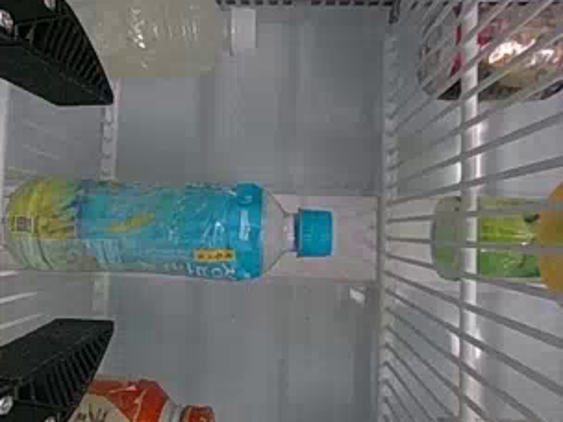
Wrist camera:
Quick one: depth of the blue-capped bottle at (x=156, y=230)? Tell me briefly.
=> The blue-capped bottle at (x=156, y=230) is at a depth of 23.5 centimeters.
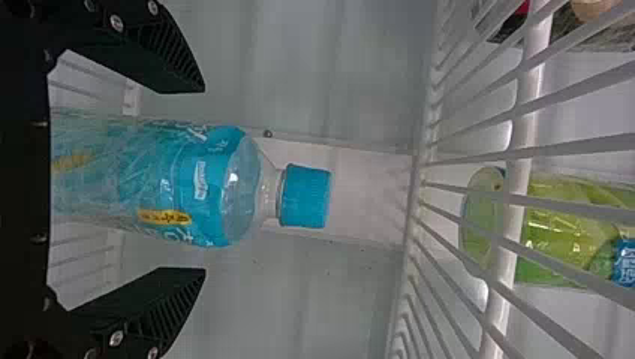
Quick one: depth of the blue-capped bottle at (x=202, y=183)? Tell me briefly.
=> The blue-capped bottle at (x=202, y=183) is at a depth of 14.0 centimeters.
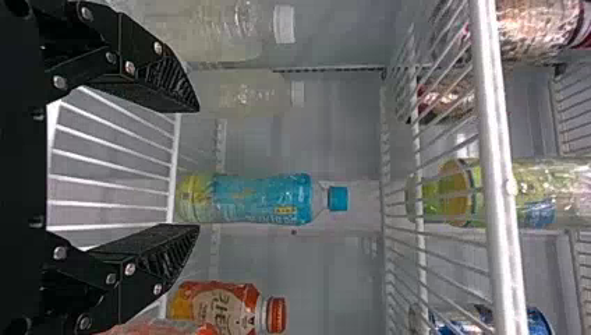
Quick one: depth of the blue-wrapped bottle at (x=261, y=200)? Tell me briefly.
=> The blue-wrapped bottle at (x=261, y=200) is at a depth of 34.6 centimeters.
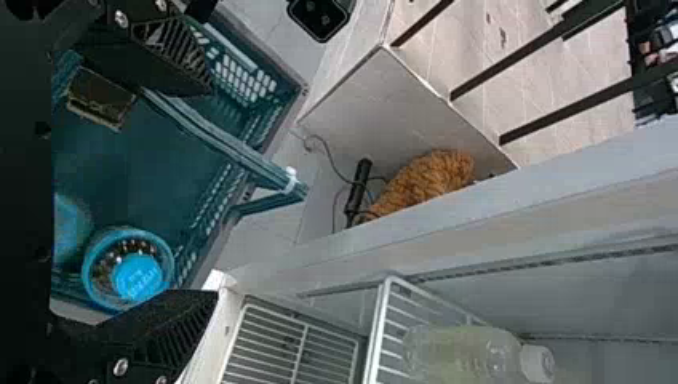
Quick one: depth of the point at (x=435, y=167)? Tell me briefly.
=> The point at (x=435, y=167) is at a depth of 124.9 centimeters.
